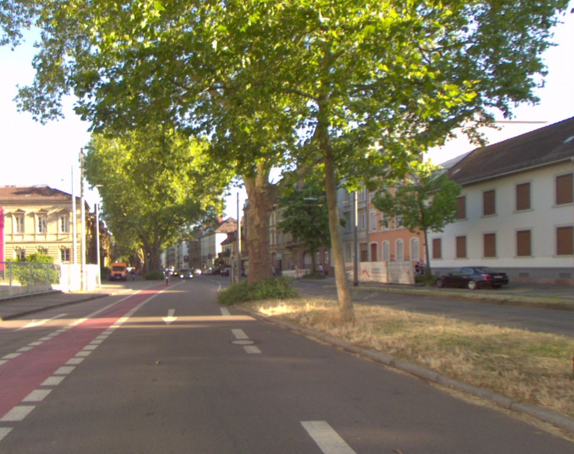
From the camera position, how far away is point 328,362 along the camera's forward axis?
7.67m

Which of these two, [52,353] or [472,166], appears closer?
[52,353]

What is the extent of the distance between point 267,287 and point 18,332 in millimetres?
9900

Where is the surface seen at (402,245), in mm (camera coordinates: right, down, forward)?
(10585, 2115, 49180)

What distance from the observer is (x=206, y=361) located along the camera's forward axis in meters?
7.48

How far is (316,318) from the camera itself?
10795 mm

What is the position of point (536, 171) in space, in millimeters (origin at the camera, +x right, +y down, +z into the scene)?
(15666, -3415, 35973)

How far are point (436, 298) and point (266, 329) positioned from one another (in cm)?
1336

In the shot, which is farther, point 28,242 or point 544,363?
point 28,242

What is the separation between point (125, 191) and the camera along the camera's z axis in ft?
178

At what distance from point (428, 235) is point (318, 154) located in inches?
1163

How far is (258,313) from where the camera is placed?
549 inches

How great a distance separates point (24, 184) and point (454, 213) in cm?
4855

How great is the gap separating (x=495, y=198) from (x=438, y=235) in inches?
255

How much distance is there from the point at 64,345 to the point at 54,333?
233cm

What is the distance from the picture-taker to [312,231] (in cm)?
5478

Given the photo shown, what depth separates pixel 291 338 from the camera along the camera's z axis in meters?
10.2

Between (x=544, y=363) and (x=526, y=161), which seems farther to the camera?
(x=526, y=161)

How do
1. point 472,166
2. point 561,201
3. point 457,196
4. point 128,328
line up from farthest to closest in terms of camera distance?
1. point 472,166
2. point 457,196
3. point 561,201
4. point 128,328

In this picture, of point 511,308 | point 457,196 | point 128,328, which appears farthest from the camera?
point 457,196

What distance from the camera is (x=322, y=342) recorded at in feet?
30.1

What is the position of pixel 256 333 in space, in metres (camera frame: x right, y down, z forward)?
(-0.81, 2.58, 10.74)

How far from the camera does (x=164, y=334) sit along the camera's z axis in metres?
10.5
